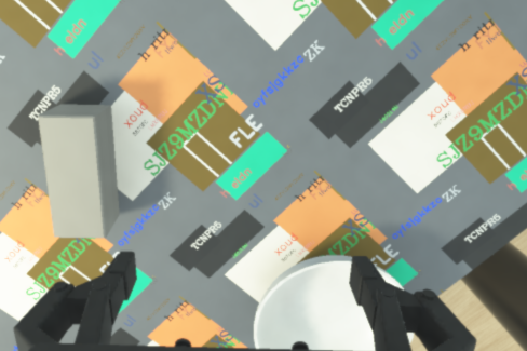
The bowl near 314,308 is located 29 centimeters from the end effector's fingertips.
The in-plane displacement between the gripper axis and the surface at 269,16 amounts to 2 centimeters right and 10 centimeters up.
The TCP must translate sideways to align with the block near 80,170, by 14 centimeters left.
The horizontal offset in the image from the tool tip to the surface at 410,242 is 17 centimeters right.
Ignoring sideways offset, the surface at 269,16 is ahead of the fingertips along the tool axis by 21 centimeters.
